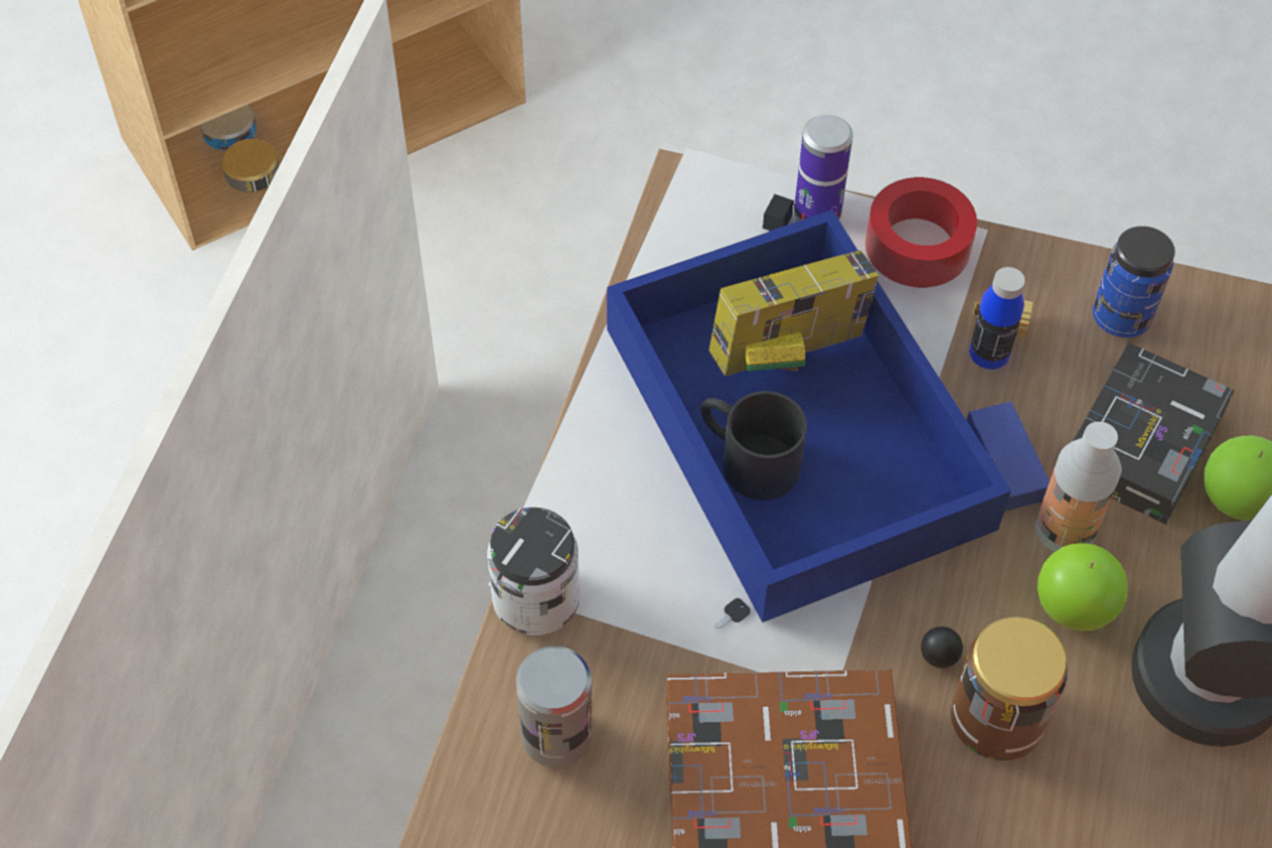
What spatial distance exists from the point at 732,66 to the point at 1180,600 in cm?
152.8

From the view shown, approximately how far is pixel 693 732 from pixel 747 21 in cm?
172.5

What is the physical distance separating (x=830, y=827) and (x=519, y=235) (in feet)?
4.707

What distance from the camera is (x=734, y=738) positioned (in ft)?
5.715

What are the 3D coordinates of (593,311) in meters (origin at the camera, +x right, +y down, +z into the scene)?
(-0.062, -0.166, 2.856)

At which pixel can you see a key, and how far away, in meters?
(733, 613), 1.869 meters

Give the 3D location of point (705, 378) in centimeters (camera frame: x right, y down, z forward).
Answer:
(7.2, -4.7, 202.0)

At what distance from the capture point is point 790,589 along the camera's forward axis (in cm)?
183.2

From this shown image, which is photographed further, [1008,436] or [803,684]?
[1008,436]

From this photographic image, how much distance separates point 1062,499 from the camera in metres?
1.842

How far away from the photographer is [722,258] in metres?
2.019

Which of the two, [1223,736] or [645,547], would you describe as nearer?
[1223,736]

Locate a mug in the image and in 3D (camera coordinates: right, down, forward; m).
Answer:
(760,443), at (0.127, 0.020, 1.972)

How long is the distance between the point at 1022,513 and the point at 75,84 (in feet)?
6.035

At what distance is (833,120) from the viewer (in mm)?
2045

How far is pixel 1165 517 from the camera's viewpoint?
1.922m

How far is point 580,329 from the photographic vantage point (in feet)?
9.311

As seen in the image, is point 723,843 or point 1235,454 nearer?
point 723,843

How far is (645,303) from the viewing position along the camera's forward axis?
2.025m
